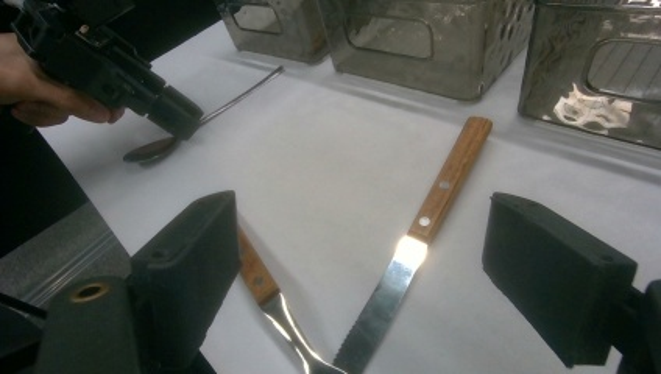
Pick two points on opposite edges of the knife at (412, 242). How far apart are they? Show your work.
Actual size ≈ 1.4 cm
Endpoints: (403, 237), (426, 250)
Size in the image = √((426 − 403)² + (250 − 237)²) = 26 px
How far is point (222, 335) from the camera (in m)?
0.18
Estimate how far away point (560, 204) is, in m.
0.18
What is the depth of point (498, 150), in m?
0.22
